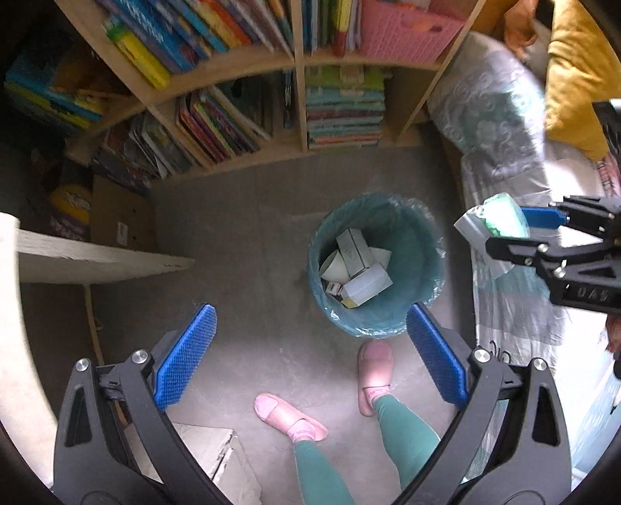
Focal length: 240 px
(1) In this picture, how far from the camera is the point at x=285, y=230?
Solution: 68.1 centimetres
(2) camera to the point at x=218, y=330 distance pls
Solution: 63.8 centimetres
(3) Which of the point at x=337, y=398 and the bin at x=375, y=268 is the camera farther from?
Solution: the point at x=337, y=398
